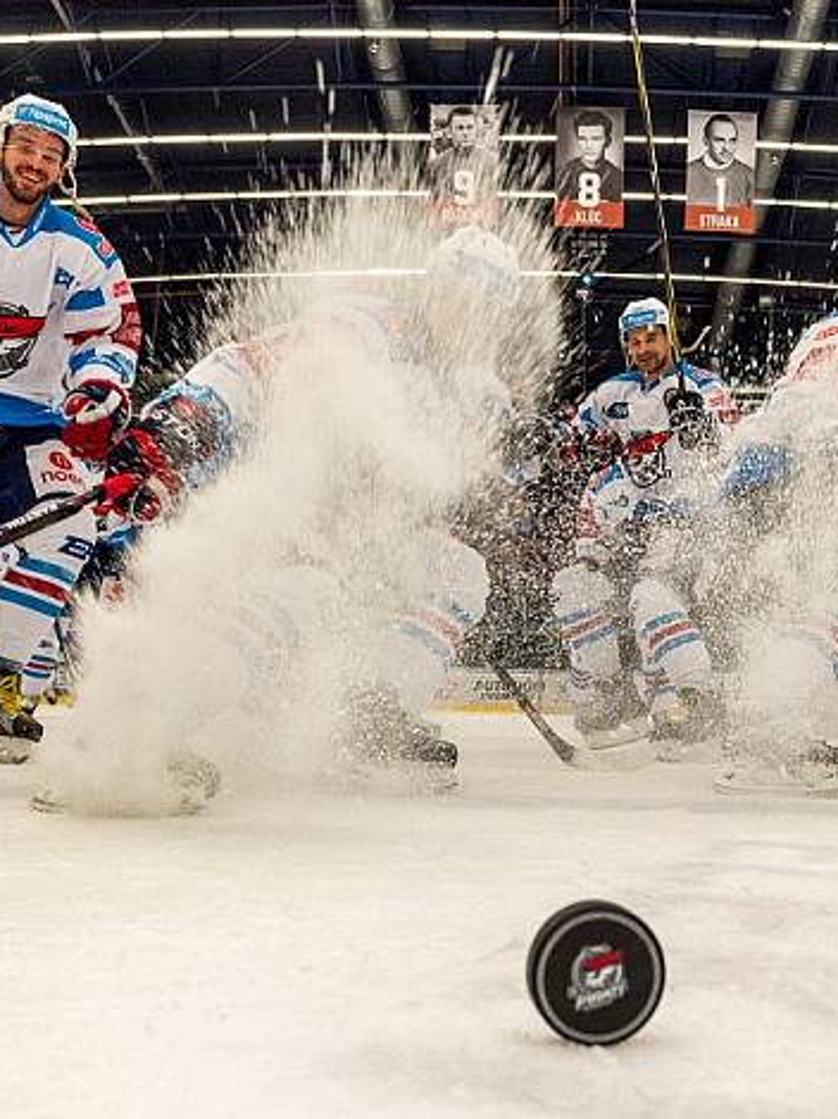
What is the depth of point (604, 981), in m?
0.807
